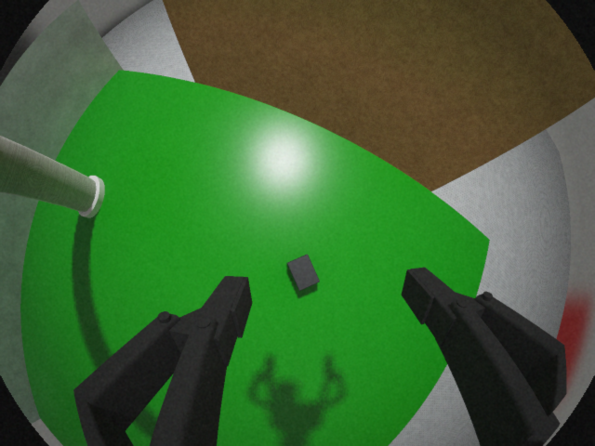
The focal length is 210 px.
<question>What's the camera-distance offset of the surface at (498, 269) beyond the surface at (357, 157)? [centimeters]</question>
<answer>roughly 69.4 cm</answer>
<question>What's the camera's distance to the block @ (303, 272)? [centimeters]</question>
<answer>roughly 27.4 cm</answer>
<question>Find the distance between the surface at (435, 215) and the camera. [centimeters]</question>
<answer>roughly 33.4 cm</answer>
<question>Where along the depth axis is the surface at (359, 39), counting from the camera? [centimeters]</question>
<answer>roughly 33.9 cm</answer>
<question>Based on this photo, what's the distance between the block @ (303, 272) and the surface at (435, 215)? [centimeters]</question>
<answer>roughly 27.3 cm</answer>
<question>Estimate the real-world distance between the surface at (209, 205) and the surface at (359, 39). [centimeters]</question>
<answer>roughly 49.7 cm</answer>
